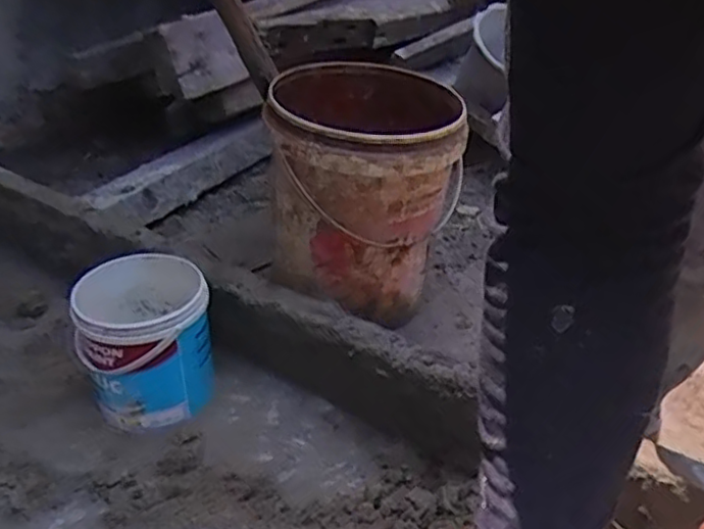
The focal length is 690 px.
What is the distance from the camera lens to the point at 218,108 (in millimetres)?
1608

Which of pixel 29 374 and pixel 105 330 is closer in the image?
pixel 105 330

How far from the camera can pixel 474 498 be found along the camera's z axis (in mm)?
880

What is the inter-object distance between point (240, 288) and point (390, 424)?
0.964ft

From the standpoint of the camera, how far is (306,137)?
3.225 feet

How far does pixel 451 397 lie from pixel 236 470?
0.293 metres

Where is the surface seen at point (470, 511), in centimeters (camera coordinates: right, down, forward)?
(14.9, 30.8, 86.8)

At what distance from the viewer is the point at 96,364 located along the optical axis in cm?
91.7

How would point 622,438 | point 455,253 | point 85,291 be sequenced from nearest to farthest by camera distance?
1. point 622,438
2. point 85,291
3. point 455,253

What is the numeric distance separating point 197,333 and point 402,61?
1062mm

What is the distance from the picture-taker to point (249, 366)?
3.483ft

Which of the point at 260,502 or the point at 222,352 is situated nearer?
the point at 260,502

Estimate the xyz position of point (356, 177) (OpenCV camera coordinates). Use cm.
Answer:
(0.6, -12.3, 98.1)

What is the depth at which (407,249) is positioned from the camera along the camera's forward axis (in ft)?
3.549

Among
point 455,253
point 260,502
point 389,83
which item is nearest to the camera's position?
point 260,502

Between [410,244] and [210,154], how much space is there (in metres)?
0.659

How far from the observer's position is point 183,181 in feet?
4.883

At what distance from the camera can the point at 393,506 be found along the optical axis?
86.8 centimetres

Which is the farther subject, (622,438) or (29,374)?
(29,374)

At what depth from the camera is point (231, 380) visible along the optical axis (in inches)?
41.01

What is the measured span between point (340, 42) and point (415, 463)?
45.53 inches

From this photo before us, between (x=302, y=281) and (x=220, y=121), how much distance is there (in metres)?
0.657

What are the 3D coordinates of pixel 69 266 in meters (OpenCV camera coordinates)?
(-0.496, 0.003, 1.219)
